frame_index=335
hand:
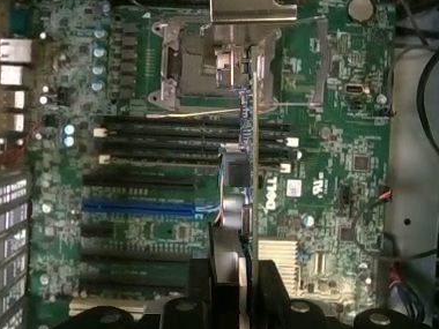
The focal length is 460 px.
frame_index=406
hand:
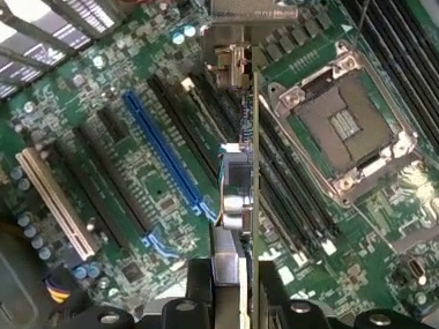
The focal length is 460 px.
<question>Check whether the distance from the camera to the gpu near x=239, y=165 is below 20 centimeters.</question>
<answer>Yep</answer>
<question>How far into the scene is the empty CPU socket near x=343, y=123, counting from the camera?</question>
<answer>Approx. 31.9 centimeters</answer>
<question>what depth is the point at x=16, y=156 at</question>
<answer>Approx. 29.9 centimeters</answer>
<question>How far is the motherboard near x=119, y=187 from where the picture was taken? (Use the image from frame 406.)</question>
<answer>Approx. 30.9 centimeters</answer>
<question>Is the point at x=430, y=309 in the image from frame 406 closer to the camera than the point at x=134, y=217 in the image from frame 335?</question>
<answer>Yep</answer>
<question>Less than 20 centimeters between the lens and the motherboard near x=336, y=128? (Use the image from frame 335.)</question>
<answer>Nope</answer>
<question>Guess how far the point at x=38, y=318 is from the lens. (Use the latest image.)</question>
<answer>Approx. 29.2 centimeters</answer>
